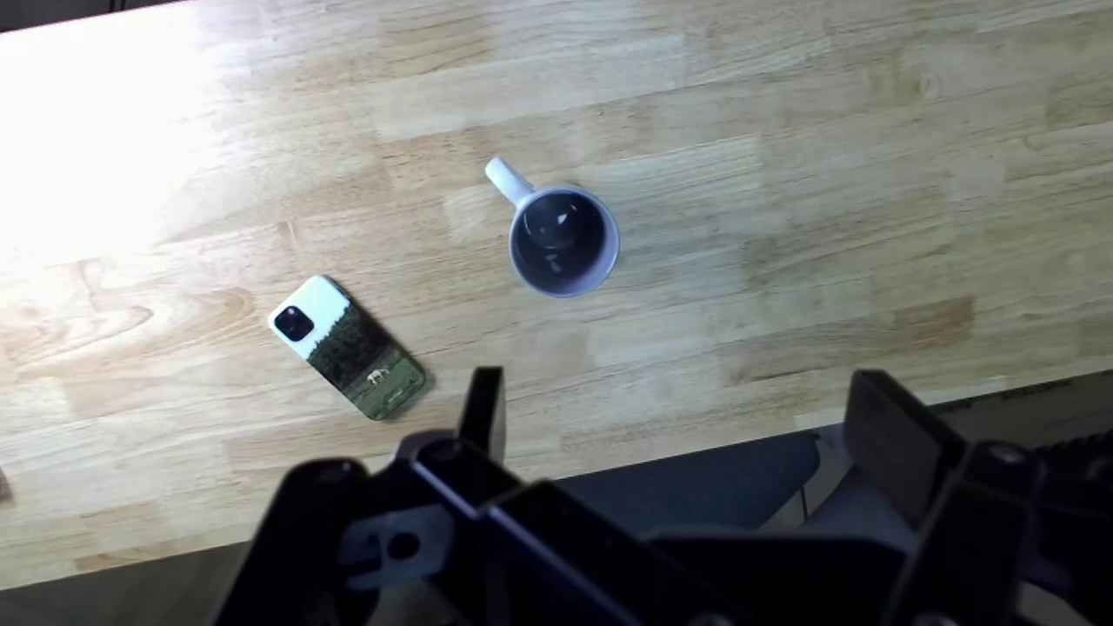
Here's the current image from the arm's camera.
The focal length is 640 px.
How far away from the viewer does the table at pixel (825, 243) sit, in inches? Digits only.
25.0
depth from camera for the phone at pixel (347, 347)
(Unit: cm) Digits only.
61.9
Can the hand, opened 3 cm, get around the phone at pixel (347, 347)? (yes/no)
No.
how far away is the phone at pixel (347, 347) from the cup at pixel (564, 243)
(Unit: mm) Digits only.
233
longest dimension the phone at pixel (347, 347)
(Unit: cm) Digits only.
15.4
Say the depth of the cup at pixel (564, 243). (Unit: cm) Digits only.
59.7
